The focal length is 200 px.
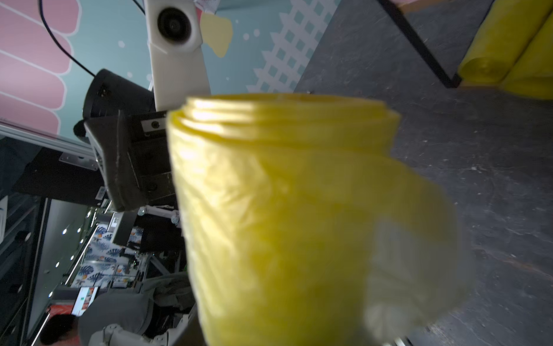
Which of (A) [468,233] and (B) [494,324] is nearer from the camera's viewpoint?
(B) [494,324]

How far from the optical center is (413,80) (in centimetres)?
36.1

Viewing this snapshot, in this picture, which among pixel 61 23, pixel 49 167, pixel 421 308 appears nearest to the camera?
pixel 421 308

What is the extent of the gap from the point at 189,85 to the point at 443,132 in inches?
13.91

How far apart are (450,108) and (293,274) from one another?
0.372 metres

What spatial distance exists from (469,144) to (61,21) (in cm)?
91.4

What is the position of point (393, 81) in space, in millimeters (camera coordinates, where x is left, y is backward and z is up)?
(-234, -393, 170)

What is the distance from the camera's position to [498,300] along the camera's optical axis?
0.219 m

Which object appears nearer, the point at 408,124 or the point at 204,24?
the point at 408,124

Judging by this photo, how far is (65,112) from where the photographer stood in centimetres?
58.0

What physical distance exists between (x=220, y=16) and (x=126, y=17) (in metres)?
0.257

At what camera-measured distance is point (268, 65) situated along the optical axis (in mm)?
704

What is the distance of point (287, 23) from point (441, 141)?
0.601m

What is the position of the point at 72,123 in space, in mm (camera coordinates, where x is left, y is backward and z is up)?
(634, -598, 143)

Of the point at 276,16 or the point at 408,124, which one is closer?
the point at 408,124

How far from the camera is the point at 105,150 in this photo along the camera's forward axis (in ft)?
0.396

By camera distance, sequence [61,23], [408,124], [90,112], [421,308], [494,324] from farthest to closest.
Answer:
[61,23], [408,124], [494,324], [90,112], [421,308]

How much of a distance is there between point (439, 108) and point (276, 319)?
384mm

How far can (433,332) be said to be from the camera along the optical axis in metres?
0.254

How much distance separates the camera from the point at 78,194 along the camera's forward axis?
2.275ft

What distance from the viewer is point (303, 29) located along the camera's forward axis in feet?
2.251

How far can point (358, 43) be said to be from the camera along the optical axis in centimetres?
51.0

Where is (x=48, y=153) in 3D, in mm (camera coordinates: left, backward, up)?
(803, -681, 64)
